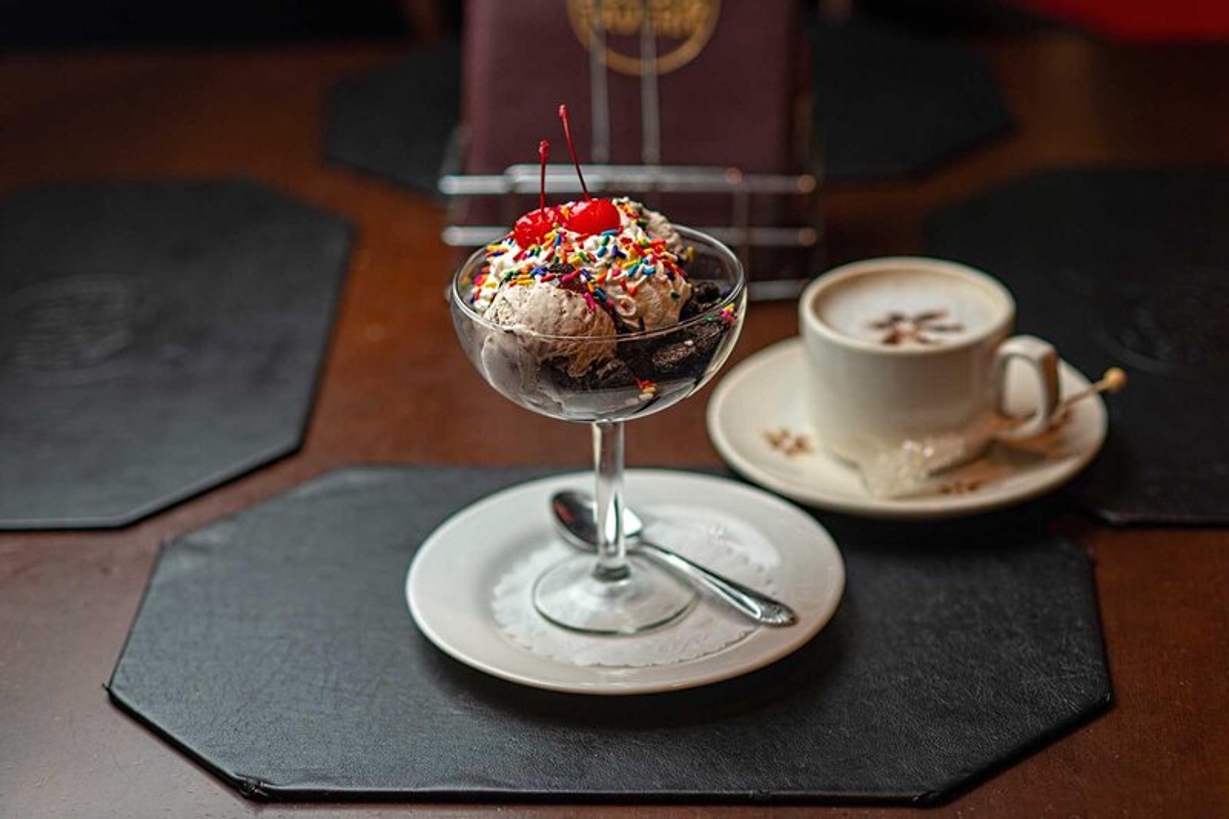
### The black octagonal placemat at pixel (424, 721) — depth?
85.4 centimetres

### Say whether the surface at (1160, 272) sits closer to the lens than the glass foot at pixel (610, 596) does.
No

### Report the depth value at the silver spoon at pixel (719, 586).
89.9 centimetres

